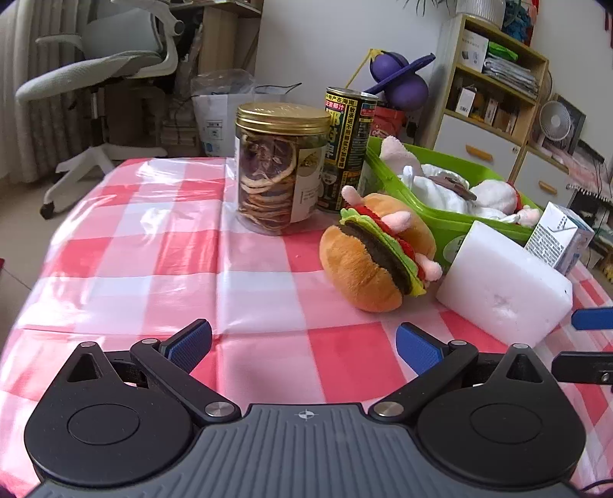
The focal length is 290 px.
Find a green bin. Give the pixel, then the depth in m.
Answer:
[440, 226], 0.199 m

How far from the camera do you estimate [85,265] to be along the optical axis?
195 millimetres

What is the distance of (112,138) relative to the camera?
3.853ft

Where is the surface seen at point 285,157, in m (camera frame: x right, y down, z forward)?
(-0.016, -0.081, 0.220)

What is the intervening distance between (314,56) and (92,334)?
1.319 metres

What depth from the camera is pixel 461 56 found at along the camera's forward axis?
0.720 metres

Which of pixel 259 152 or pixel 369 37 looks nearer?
pixel 259 152

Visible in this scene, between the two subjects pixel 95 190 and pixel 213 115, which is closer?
pixel 95 190

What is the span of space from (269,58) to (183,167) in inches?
42.93

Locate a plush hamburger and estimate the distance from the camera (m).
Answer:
(377, 252), 0.166 m

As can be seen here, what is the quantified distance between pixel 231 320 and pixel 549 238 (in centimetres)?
27.4

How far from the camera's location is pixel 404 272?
16.8 centimetres

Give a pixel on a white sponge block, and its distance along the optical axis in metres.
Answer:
[502,293], 0.174 metres

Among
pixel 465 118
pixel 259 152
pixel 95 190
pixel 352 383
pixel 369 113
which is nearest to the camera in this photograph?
pixel 352 383

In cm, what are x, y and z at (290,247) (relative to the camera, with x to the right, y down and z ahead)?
(-1.3, -1.0, 25.2)

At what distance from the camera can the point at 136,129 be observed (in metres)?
1.318

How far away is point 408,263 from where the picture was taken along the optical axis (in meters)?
0.164

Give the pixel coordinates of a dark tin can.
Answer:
(346, 147)

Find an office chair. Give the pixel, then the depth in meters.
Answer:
(103, 72), 0.535 meters

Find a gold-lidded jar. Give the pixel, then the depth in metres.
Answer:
(281, 168), 0.226 metres

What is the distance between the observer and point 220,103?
0.865m

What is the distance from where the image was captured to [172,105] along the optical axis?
100.1 cm

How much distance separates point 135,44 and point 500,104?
146.9cm
